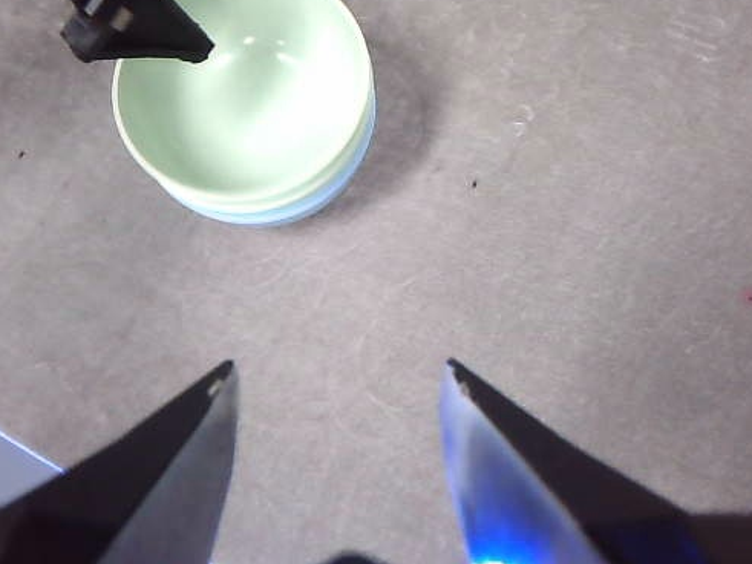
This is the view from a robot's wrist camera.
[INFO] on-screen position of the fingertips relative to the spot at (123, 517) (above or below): Above.
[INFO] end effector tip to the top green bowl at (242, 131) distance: 318 millimetres.
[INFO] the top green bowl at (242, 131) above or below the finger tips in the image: Above.
